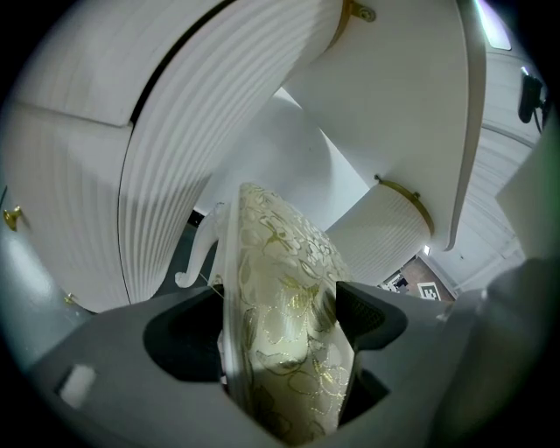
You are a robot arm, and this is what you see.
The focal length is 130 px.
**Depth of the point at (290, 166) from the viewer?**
20 inches

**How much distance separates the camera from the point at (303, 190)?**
23 inches

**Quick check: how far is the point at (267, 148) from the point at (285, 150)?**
3 inches

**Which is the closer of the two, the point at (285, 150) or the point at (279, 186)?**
the point at (285, 150)

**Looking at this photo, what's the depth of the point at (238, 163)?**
19 inches

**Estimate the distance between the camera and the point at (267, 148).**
18 inches

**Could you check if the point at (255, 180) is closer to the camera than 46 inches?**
yep

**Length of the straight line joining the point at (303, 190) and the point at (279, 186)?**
4 inches

